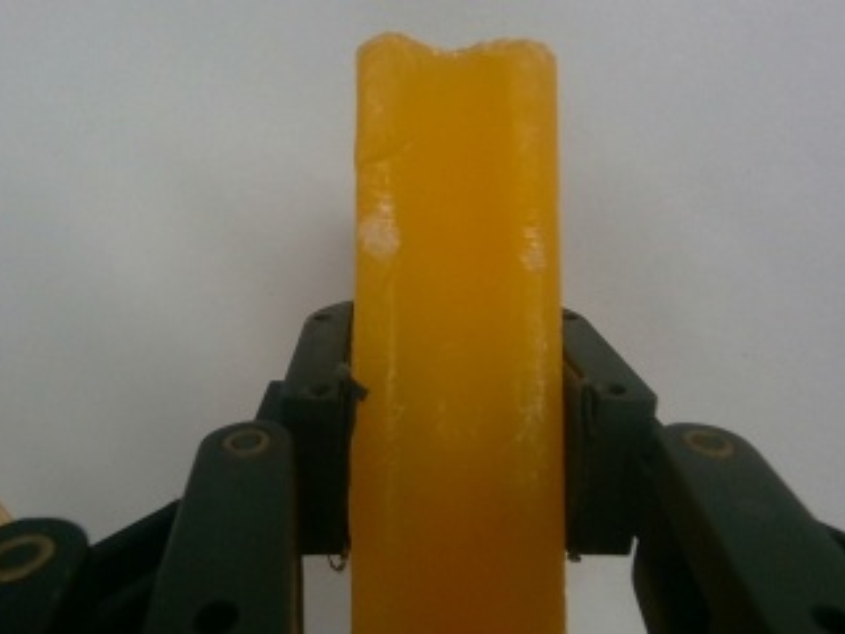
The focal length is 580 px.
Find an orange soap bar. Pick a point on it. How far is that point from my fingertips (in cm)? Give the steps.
Where the fingertips would meet: pixel (437, 350), depth ≈ 11.2 cm
Orange soap bar: pixel (458, 453), depth ≈ 8.0 cm
Forward = object depth − fingertip depth = 8.0 − 11.2 = -3.2 cm
Right of the fingertips ≈ 0.0 cm
Down from the fingertips ≈ 1.2 cm
Straight-line distance = √(forward² + right² + down²) = √((-3.2)² + 0.0² + 1.2²) = 3.4 cm
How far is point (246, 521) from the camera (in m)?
0.06
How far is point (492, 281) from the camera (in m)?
0.08
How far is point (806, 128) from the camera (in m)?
0.18
